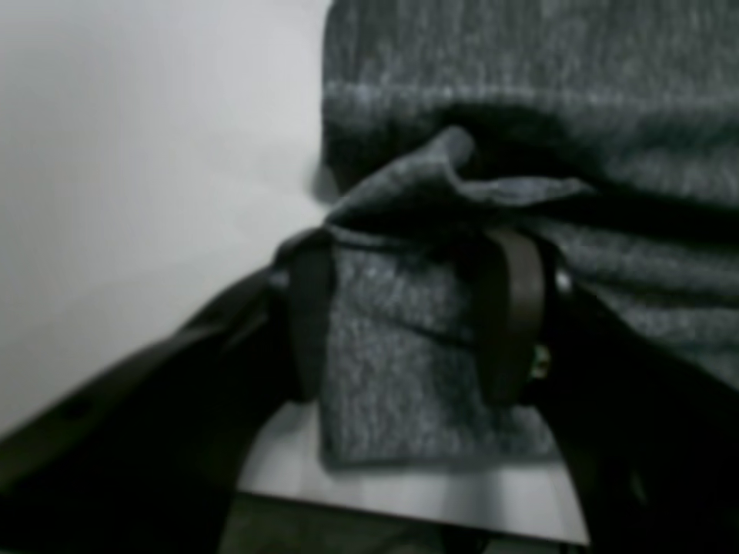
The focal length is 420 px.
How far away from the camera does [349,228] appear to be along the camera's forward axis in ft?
0.36

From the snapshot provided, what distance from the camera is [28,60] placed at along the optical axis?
0.12 metres

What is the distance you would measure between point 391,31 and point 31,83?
0.09 m

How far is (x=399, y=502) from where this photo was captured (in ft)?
0.41

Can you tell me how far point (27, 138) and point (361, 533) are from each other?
0.14 m

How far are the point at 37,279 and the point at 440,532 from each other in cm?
13.8

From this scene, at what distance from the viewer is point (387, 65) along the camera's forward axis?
4.10 inches

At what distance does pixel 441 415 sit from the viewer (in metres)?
0.11

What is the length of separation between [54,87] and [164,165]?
0.03 metres

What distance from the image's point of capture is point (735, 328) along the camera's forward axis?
111 mm

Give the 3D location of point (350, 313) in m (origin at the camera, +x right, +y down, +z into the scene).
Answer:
(-0.005, 0.010, 0.111)

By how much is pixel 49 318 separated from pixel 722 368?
0.635ft

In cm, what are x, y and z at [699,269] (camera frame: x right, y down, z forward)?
(9.5, -0.2, 11.2)

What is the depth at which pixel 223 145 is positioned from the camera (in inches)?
4.59

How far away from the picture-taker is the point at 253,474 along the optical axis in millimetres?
126

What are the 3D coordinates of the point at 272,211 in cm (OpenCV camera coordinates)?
(-2.6, -1.8, 11.8)

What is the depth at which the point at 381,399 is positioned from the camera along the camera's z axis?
4.37 inches
